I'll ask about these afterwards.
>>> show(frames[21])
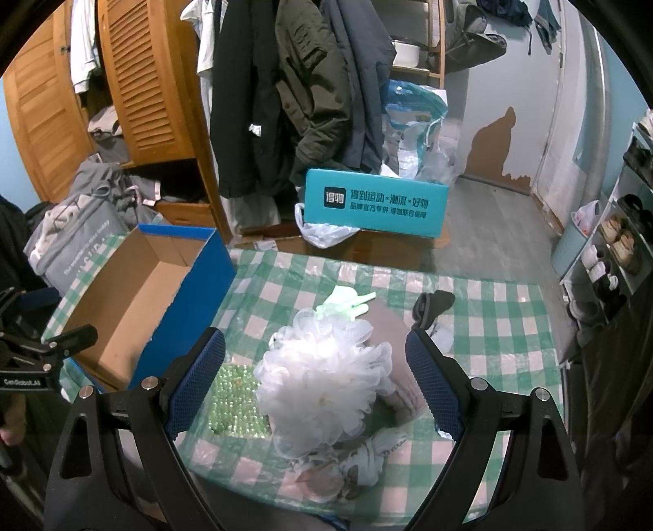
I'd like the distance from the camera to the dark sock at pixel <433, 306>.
34.6 cm
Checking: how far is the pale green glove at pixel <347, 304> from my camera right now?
36.7 cm
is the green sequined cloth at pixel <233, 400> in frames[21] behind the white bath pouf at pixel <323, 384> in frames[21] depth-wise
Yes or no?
yes
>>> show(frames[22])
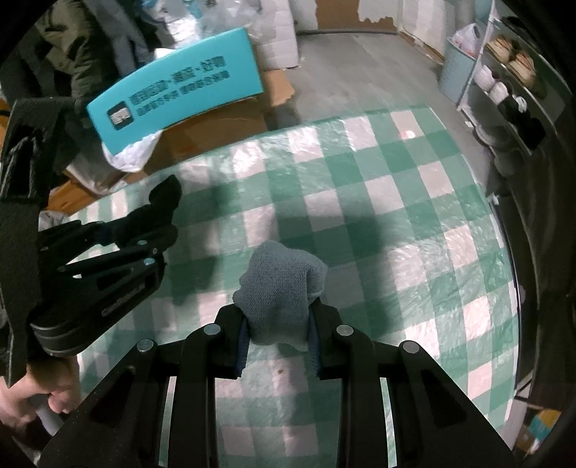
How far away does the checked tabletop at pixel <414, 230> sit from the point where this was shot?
17.3 cm
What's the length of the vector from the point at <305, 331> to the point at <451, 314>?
15.1 cm
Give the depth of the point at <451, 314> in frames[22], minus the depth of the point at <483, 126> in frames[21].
-97.4 cm
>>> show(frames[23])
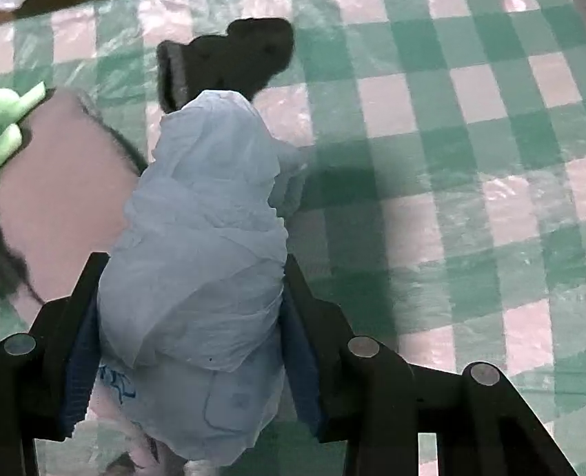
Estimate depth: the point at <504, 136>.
22.2 cm
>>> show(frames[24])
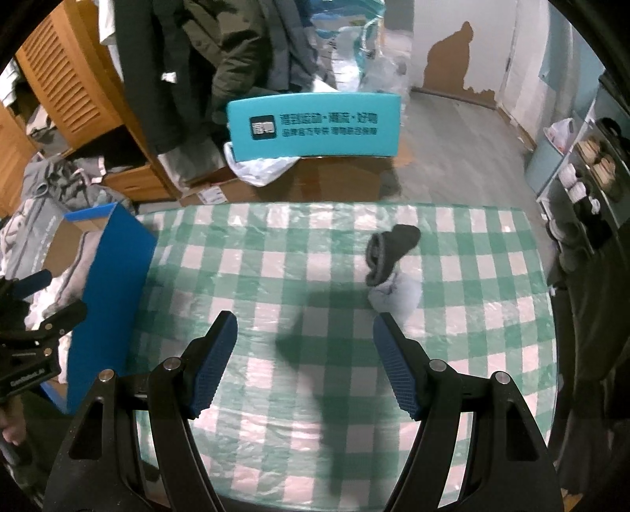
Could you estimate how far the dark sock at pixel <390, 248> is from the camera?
26.0 cm
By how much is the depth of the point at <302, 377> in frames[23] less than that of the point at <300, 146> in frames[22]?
12.2 cm
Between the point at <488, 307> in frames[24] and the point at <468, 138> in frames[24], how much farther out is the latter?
66.7 cm
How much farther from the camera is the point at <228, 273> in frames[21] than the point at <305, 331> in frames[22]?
34.0 cm
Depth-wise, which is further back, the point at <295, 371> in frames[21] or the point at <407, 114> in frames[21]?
the point at <407, 114> in frames[21]
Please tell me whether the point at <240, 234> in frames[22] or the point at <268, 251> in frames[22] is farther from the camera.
the point at <240, 234> in frames[22]
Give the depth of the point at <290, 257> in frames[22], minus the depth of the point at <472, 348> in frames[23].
-10.1 cm
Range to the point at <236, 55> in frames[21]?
44.6 cm
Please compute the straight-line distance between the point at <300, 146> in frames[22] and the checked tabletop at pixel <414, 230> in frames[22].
13.6 cm
